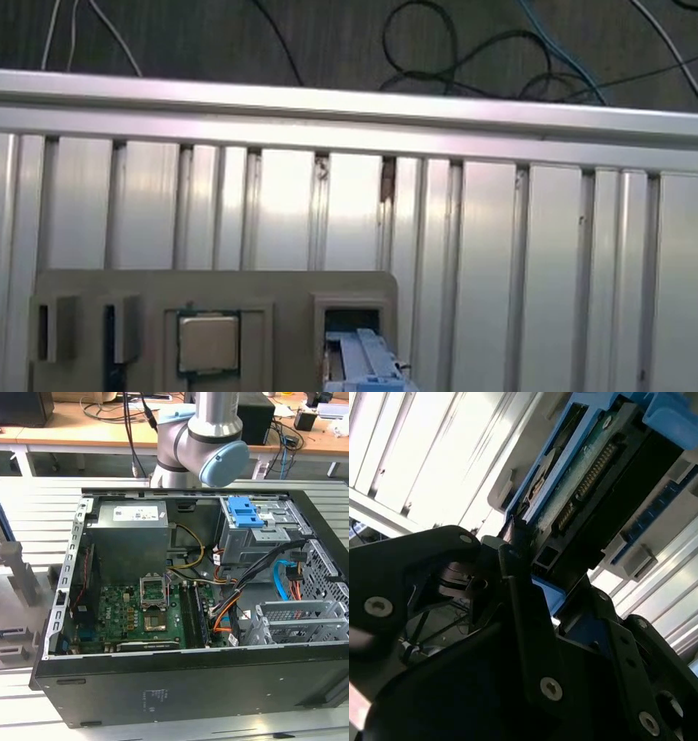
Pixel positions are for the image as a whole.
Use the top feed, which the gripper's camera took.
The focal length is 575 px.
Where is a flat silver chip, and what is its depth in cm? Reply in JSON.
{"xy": [210, 342], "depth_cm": 31.7}
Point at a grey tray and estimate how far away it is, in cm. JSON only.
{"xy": [165, 291], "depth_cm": 32.5}
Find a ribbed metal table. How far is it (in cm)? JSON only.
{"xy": [600, 333], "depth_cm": 34.1}
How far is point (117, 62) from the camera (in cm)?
119.3
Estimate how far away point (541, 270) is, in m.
0.34
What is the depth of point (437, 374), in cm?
33.9
